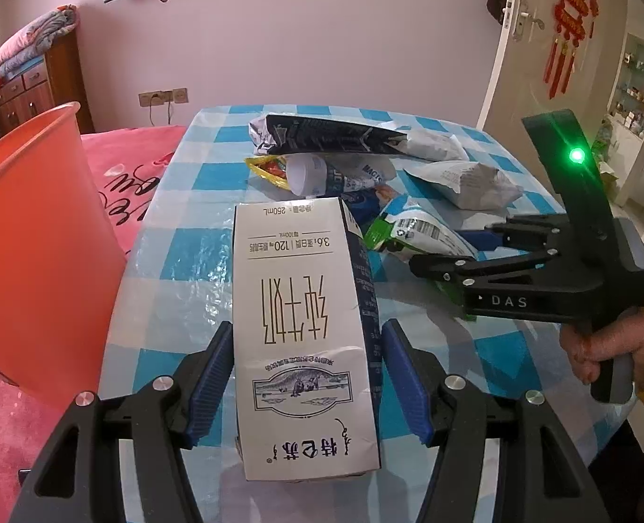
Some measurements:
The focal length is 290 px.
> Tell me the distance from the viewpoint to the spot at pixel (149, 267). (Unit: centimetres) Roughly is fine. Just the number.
19
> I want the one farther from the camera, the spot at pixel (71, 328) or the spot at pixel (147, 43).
spot at pixel (147, 43)
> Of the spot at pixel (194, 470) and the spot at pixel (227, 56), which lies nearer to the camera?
spot at pixel (194, 470)
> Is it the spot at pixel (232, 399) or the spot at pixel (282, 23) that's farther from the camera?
spot at pixel (282, 23)
